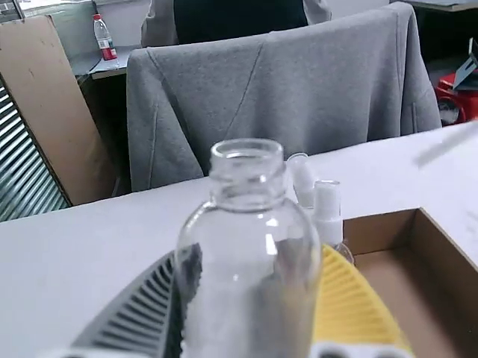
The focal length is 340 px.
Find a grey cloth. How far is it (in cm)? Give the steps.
Location: (342, 82)
Edge pixels: (128, 122), (422, 61)
Size in the image = √((422 − 128)² + (122 − 61)²) = 300 px
Actual size ≈ 49.1 cm
Distance from the camera = focal length × actual size / size in the image = 340 × 49.1 / 300 = 55.6 cm
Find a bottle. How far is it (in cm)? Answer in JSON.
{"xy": [248, 253], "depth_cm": 11.6}
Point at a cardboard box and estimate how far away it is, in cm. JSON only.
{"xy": [422, 276], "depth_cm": 34.1}
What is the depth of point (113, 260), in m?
0.419
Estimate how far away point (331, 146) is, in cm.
60.0
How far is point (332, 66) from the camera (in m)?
0.523
